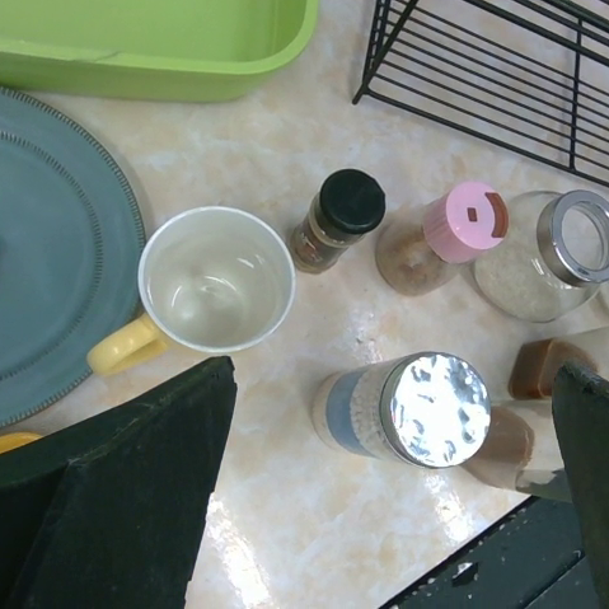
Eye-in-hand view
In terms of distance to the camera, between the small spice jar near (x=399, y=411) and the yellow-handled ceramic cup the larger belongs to the yellow-handled ceramic cup.
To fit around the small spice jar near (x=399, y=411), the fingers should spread 50 mm.
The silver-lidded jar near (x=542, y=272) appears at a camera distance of 394 mm.
